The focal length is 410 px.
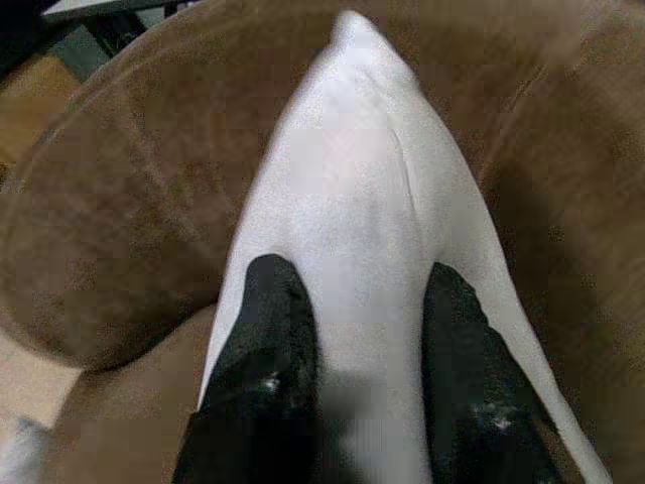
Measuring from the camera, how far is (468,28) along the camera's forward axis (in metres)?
0.30

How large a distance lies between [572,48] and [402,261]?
0.28 meters

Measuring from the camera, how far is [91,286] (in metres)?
0.55

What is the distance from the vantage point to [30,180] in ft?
1.67

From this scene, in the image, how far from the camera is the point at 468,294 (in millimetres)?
73

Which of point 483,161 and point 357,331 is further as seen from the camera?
point 483,161

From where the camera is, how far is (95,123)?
499 mm

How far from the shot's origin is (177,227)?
0.54 m

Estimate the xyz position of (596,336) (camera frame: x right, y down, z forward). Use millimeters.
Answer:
(162, 58, 239)

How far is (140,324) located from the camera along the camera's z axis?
60.8 cm

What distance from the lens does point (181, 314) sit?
636mm

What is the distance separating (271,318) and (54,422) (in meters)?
0.76

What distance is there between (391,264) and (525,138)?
0.25m

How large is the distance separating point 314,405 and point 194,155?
0.46m

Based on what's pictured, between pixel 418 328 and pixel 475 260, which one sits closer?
pixel 418 328

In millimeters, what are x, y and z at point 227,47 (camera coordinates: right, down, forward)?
(-100, -200, 426)

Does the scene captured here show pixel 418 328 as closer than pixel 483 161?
Yes

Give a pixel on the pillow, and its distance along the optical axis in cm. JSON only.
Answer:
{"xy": [353, 172], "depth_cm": 8.2}
